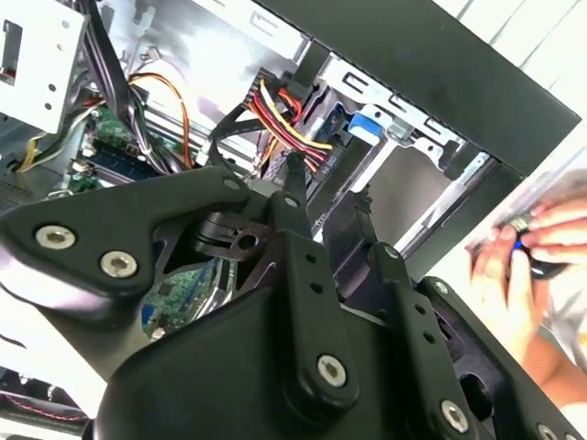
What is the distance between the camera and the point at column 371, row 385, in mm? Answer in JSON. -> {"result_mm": 73}
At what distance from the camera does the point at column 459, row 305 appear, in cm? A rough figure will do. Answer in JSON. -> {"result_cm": 11}
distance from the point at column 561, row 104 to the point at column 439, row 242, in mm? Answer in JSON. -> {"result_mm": 88}
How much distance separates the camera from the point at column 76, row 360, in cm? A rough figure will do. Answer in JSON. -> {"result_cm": 6}
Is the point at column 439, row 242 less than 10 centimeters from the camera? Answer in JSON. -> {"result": false}
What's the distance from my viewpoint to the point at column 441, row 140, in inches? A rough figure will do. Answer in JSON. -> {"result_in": 7}
